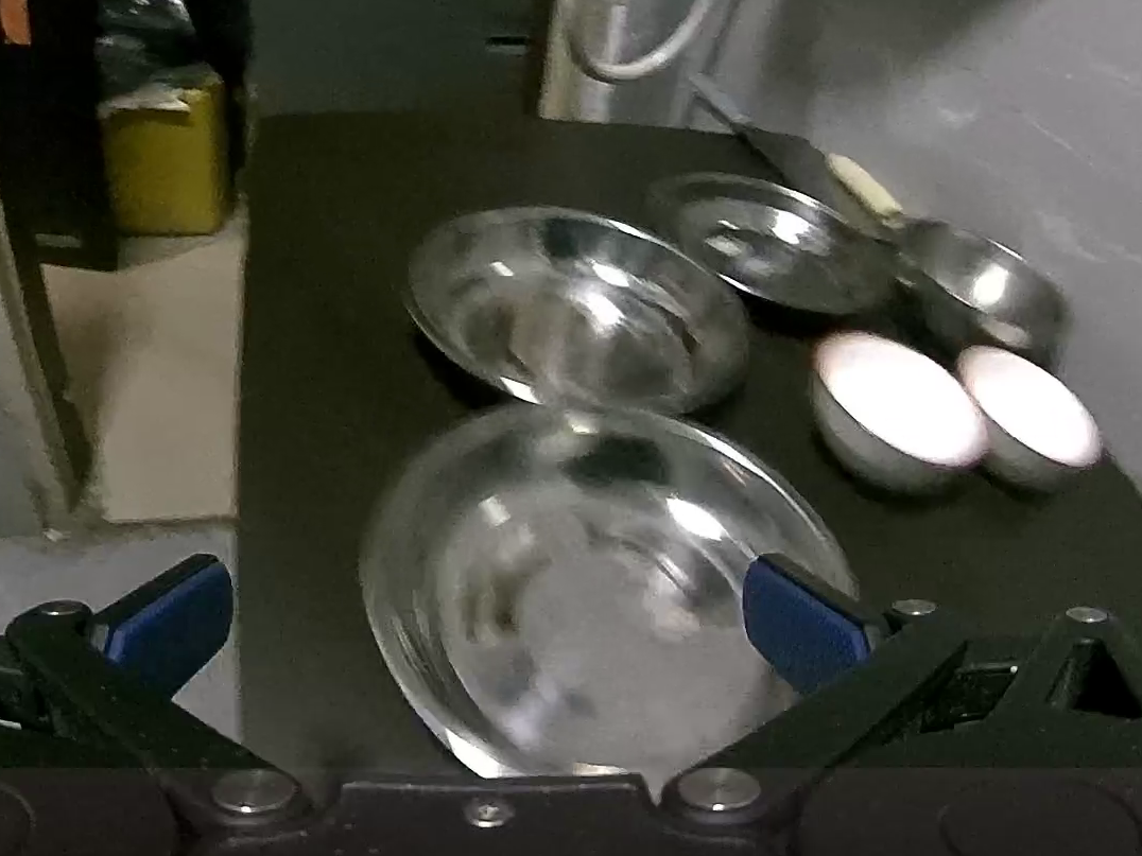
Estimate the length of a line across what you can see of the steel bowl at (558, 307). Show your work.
True size ≈ 16.4 cm
Edge pixels: (408, 296), (746, 321)
Apparent size = √((746 − 408)² + (321 − 296)²) = 339 px
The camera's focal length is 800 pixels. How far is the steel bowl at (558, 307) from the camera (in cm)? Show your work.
Depth = focal length × true size ÷ apparent size = 800 × 16.4 ÷ 339 = 38.7 cm
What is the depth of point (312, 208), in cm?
46.9
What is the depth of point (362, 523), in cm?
29.1
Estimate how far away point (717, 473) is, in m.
0.296
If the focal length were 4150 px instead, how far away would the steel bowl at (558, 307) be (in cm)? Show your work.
Depth = focal length × true size ÷ apparent size = 4150 × 16.4 ÷ 339 = 200.8 cm
